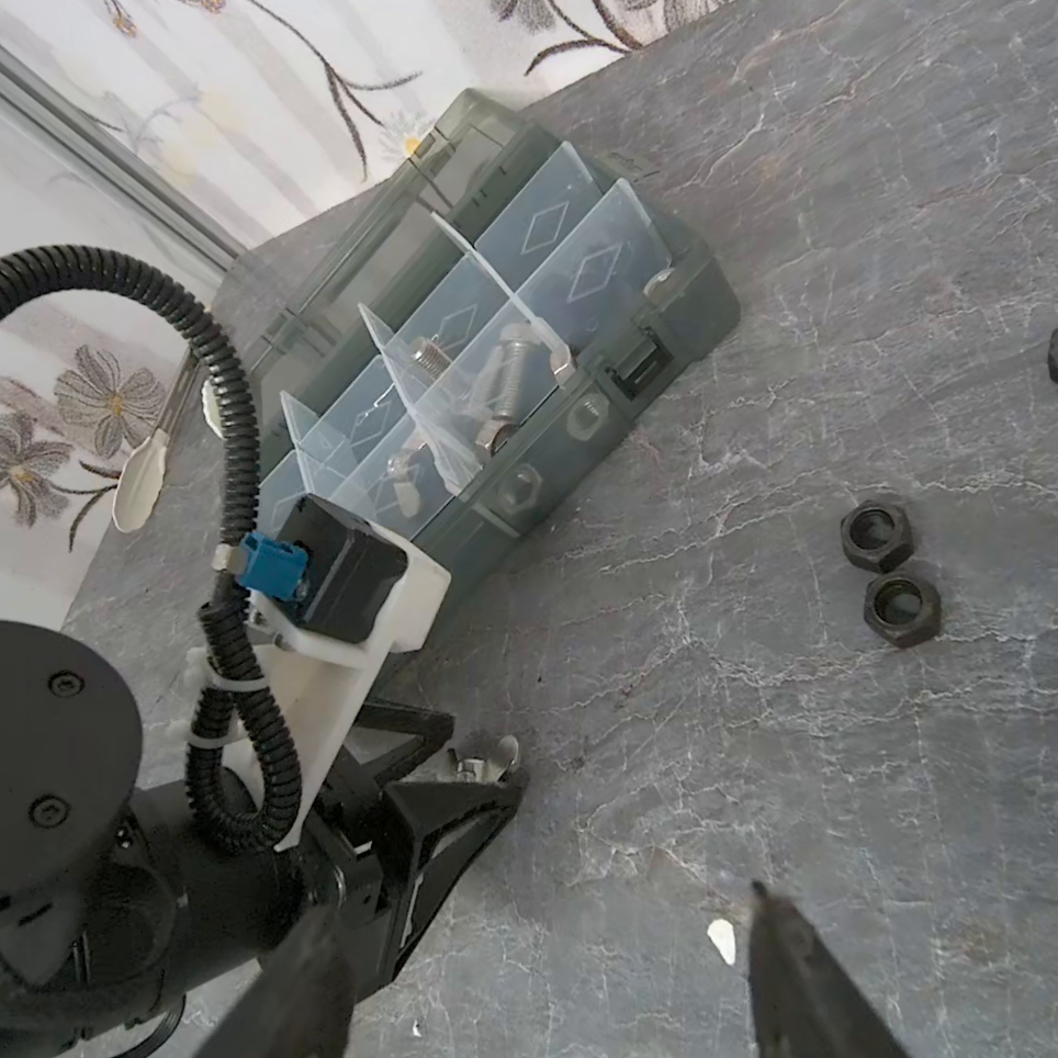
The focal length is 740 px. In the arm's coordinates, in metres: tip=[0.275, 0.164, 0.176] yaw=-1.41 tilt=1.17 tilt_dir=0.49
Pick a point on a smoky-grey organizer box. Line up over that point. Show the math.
Smoky-grey organizer box: pixel (513, 302)
Where the gripper would land: (903, 1008)
Offset right in the image ~ -0.090 m
Offset up in the image ~ 0.273 m
Image right, in the arm's axes = (cos(yaw), sin(yaw)) = (cos(-1.41), sin(-1.41)) = (0.160, -0.987)
Image up, in the arm's axes = (-sin(yaw), cos(yaw)) = (0.987, 0.160)
Move = offset right * image right + offset up * image up = -0.090 * (0.160, -0.987) + 0.273 * (0.987, 0.160) = (0.255, 0.133) m
Target = tip + move = (0.275, 0.164) + (0.255, 0.133) = (0.530, 0.297) m
Length of the move = sqrt(0.255**2 + 0.133**2) = 0.288 m
Already lined up (within 0.02 m)? 0.288 >= 0.02, so no
